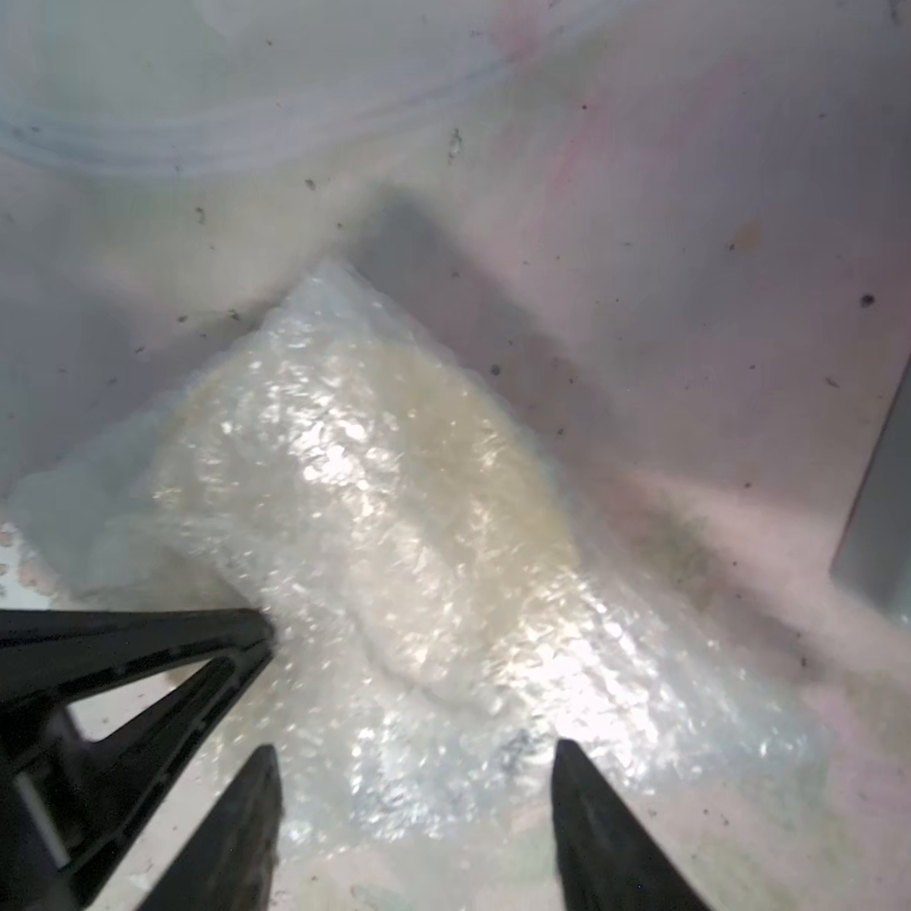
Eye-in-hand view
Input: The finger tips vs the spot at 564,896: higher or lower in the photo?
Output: Higher
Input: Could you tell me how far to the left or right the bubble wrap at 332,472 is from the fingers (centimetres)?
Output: Left: 2.0 centimetres
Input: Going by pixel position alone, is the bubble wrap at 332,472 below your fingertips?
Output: No
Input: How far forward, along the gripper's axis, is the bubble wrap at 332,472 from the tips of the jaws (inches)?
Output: 2.9 inches
